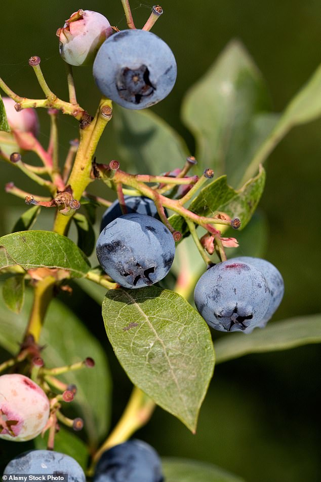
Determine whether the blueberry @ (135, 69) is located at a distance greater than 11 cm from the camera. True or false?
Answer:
true
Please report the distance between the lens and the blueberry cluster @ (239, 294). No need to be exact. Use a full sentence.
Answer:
The blueberry cluster @ (239, 294) lies at roughly 16 cm from the camera.
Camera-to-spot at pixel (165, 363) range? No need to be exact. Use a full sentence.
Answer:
The spot at pixel (165, 363) sits 15 cm from the camera.
